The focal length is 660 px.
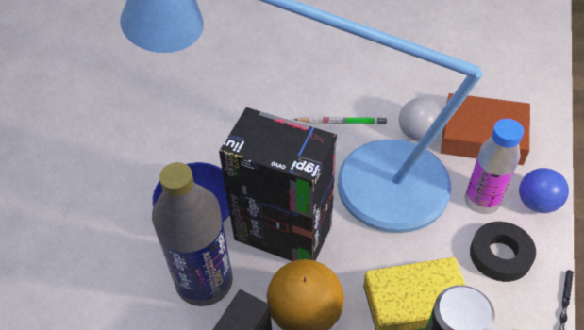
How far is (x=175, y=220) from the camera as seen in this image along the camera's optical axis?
0.620m

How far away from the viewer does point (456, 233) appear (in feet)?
2.617

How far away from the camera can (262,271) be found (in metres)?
0.770

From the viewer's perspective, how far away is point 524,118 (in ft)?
2.830

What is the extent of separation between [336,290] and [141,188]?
0.308 m

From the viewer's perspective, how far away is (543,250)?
78.2 cm

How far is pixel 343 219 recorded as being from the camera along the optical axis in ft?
2.666

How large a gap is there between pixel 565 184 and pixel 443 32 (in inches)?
13.13

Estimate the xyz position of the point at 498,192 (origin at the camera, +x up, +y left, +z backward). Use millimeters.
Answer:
(-32, -239, -778)

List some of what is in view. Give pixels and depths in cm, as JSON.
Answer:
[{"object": "bottle", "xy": [191, 238], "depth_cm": 63.0}, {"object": "sponge", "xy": [408, 293], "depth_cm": 71.4}]

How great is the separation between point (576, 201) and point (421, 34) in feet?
2.951

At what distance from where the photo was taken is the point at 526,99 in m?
0.926

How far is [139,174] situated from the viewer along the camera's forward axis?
860 mm

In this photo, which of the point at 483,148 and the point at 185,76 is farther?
the point at 185,76

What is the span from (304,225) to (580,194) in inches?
48.33

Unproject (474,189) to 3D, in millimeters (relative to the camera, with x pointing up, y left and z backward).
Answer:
(-29, -215, -791)
